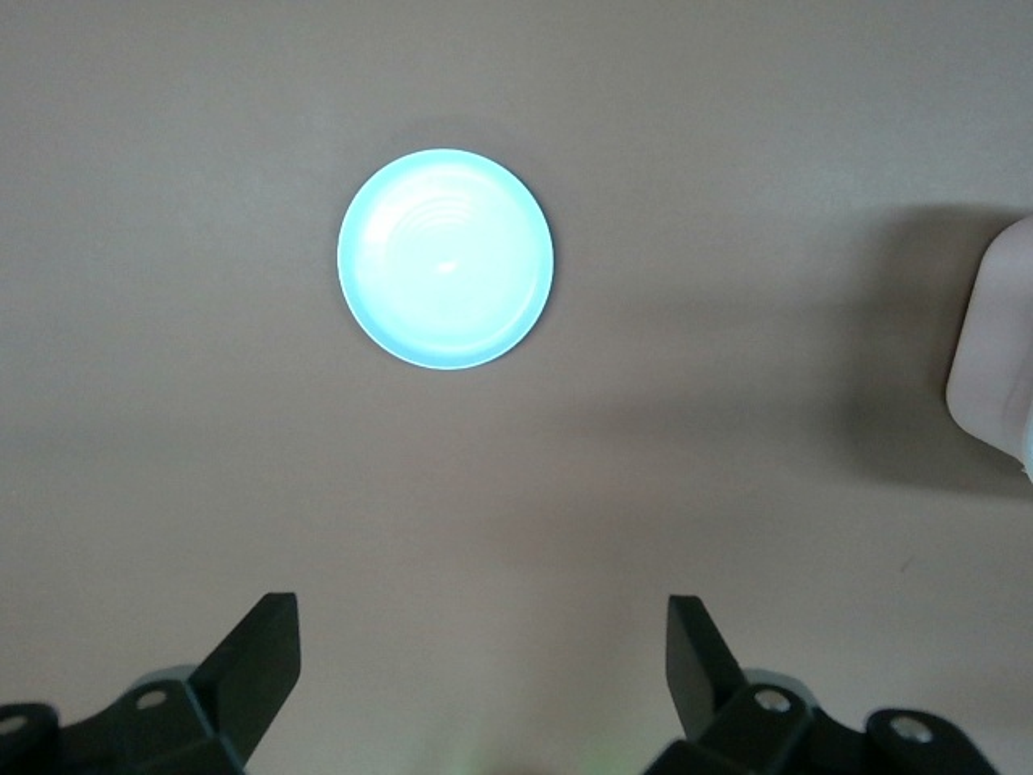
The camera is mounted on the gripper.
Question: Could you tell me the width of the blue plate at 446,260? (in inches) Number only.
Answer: 7.4

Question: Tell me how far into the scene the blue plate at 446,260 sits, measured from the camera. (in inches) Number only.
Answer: 21.7

